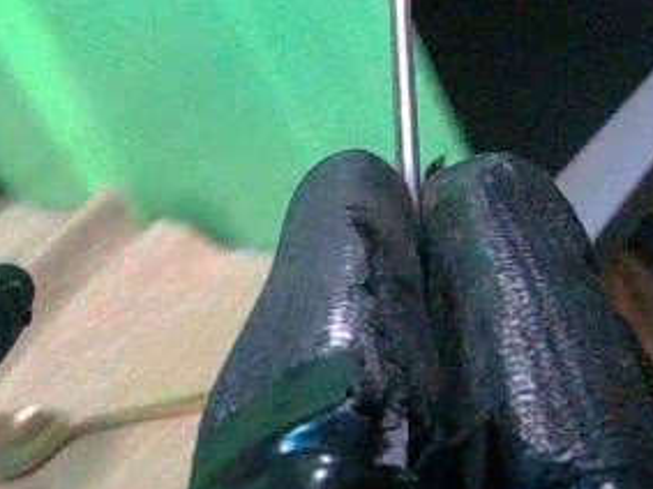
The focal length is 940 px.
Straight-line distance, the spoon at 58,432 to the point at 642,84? 33.9 cm.
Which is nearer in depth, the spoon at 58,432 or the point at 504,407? The point at 504,407.
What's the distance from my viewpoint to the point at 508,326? 6.7 cm.
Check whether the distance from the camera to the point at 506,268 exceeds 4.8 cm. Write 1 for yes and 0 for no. 1
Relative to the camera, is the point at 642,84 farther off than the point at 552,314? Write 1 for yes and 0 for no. 1
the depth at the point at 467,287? 7.2 cm.
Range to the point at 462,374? 6.8 cm.
